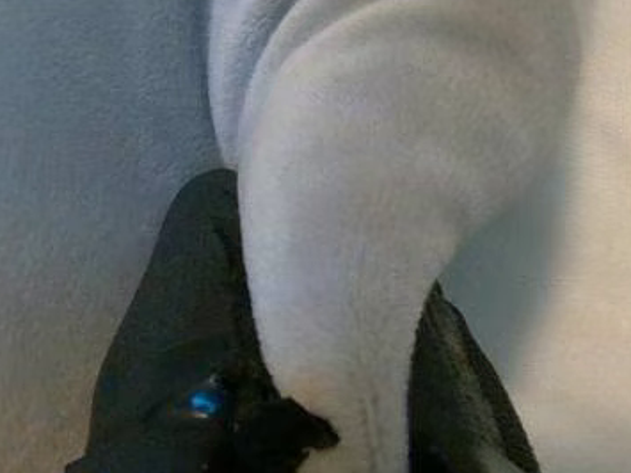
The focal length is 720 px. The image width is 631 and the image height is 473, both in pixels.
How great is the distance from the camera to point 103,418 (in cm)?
6.3

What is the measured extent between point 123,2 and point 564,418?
0.10m

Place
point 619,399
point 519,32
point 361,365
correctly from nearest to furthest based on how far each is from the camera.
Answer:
point 361,365 < point 519,32 < point 619,399

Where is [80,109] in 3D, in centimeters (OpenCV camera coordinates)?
(-3.2, -1.7, 9.6)

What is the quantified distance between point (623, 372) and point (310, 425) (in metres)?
0.09

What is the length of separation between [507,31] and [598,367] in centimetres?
7.8

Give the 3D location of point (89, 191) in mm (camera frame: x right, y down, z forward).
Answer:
(-31, -6, 95)

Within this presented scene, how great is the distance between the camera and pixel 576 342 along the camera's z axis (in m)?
0.14

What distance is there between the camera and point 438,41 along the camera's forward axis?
74mm

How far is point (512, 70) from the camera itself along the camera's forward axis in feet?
0.26

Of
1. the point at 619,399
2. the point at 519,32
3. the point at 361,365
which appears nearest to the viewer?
the point at 361,365

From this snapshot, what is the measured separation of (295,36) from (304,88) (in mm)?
11

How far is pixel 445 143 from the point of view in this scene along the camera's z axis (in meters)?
0.07

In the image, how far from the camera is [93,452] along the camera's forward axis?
61 mm

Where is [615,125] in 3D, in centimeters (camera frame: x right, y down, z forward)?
(6.3, -2.4, 16.2)

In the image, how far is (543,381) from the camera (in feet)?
0.45

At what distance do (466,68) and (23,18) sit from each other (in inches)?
2.41

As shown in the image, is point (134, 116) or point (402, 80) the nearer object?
point (402, 80)

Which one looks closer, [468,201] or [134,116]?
[468,201]

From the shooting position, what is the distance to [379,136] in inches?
2.58

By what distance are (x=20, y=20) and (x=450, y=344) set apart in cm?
7.2

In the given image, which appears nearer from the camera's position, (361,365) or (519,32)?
(361,365)

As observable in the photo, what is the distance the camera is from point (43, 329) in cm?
9.0
